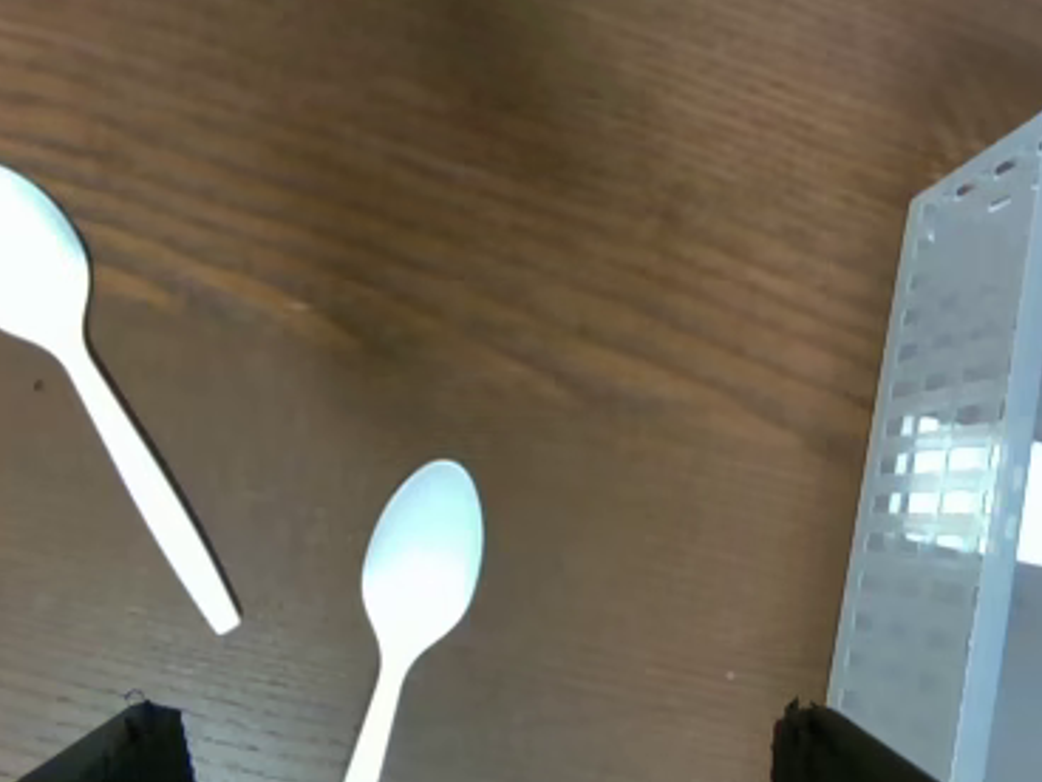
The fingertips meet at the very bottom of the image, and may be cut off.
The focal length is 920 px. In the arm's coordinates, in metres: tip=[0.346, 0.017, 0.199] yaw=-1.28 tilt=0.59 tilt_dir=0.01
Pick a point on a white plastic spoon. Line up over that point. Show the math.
White plastic spoon: pixel (423, 556)
Spot straight below the gripper: (353, 598)
Offset right in the picture ≈ 0.023 m
Offset up in the picture ≈ 0.013 m
Picture right, in the arm's axes = (cos(yaw), sin(yaw)) = (cos(-1.28), sin(-1.28)) = (0.287, -0.958)
Picture up, in the arm's axes = (-sin(yaw), cos(yaw)) = (0.958, 0.287)
Move = offset right × picture right + offset up × picture up = 0.023 × (0.287, -0.958) + 0.013 × (0.958, 0.287) = (0.019, -0.018) m
Goal = tip + move = (0.346, 0.017) + (0.019, -0.018) = (0.365, -0.001) m
Length of the move = √(0.019² + (-0.018)²) = 0.026 m
Lined up before the move (within 0.02 m)? 0.026 ≥ 0.02, so no
